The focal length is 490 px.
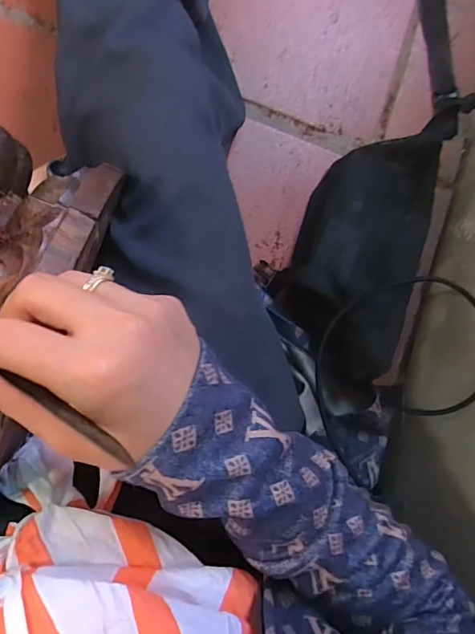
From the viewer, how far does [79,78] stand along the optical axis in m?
0.393

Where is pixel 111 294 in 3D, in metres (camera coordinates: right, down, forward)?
(-0.055, -0.010, 0.216)

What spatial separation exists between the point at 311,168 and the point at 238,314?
0.294 metres

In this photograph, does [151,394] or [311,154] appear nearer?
[151,394]

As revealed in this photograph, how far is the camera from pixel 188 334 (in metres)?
0.227

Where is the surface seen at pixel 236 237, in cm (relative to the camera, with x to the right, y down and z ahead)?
(-0.1, -6.1, 37.5)

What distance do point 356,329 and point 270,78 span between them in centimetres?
30.9

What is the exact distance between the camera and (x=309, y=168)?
581mm

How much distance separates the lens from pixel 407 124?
1.963 ft

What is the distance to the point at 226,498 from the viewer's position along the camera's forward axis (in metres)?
0.228

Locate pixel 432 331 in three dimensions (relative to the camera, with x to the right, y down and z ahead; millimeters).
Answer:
(224, 17, 568)

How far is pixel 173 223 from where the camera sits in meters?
0.343

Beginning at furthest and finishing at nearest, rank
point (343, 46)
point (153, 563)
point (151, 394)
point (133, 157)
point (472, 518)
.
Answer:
point (343, 46)
point (472, 518)
point (133, 157)
point (153, 563)
point (151, 394)

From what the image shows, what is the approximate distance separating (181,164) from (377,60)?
0.375m

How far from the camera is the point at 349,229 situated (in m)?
0.531

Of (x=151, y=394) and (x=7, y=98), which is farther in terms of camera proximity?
(x=7, y=98)

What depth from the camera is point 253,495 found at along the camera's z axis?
230mm

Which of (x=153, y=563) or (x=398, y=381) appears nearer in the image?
(x=153, y=563)

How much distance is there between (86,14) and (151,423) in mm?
364

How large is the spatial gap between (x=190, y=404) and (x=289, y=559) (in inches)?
4.31

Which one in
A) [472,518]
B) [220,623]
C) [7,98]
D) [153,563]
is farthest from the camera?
[7,98]

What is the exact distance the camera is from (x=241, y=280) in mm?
372

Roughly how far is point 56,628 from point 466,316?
0.445 meters
